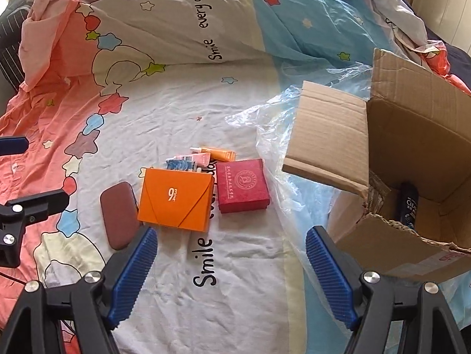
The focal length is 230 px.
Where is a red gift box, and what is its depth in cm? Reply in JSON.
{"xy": [241, 182], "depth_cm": 32.1}
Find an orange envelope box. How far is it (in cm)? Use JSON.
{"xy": [174, 199], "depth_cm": 29.9}
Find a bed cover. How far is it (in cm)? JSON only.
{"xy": [140, 50], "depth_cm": 50.4}
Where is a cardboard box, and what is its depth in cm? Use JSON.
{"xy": [419, 131], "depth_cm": 23.3}
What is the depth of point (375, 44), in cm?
44.8
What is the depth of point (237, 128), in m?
0.418
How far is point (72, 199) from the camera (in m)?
0.349
